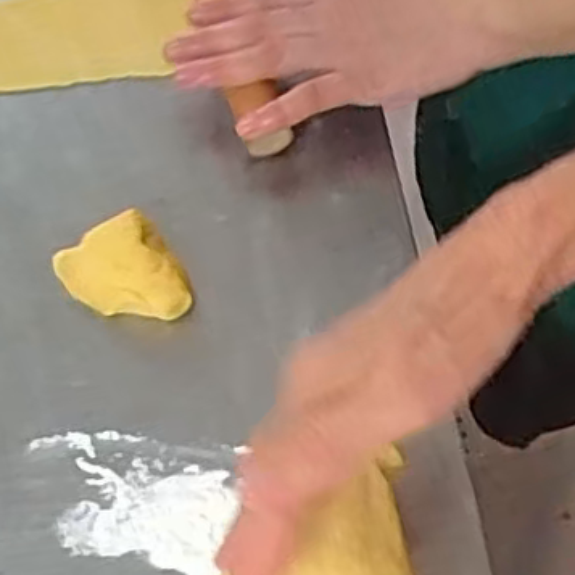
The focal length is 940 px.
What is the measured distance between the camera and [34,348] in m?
0.467

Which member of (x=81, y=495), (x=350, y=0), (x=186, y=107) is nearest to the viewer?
(x=81, y=495)

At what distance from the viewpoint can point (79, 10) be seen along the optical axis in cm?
56.2

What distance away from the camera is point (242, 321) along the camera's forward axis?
0.477 meters

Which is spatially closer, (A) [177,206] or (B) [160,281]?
(B) [160,281]

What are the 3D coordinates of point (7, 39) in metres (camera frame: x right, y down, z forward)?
(-0.162, -0.143, 0.542)

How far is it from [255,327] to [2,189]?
16.4cm

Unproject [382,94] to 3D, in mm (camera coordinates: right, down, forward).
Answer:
(48, -99, 491)

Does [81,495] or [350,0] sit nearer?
[81,495]

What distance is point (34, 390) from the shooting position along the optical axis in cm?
45.9

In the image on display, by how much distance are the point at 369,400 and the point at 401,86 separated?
0.247 m

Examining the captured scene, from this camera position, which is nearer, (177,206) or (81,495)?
(81,495)

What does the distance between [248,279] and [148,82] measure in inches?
5.68

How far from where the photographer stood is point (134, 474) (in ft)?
1.448

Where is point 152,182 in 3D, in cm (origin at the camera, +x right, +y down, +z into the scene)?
(-7.5, -5.8, 52.1)

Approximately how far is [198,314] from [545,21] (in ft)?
0.704

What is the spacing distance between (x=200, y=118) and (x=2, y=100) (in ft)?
0.374

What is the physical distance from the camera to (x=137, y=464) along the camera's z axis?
0.443 m

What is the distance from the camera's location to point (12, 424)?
1.477 ft

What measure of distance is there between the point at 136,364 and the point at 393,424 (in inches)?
8.44

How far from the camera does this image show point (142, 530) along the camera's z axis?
1.400 ft

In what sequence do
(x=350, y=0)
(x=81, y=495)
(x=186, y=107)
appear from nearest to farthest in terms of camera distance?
1. (x=81, y=495)
2. (x=350, y=0)
3. (x=186, y=107)

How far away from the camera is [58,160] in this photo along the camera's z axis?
526mm
